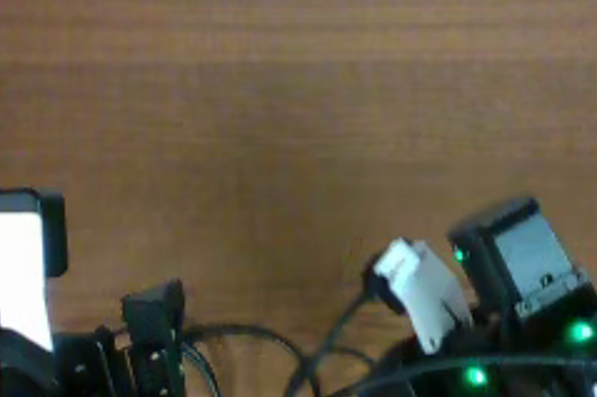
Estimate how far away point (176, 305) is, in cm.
60.6
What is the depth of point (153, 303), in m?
0.54
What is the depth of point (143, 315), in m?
0.54
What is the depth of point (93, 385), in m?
0.53
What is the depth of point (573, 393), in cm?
62.8
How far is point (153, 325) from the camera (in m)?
0.54
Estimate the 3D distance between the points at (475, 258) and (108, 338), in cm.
24.7
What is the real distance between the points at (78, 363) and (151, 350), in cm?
3.5
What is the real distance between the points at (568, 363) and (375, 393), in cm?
24.4
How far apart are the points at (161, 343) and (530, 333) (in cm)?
22.9
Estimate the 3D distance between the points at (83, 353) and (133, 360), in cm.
3.0
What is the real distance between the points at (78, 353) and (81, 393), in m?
0.02
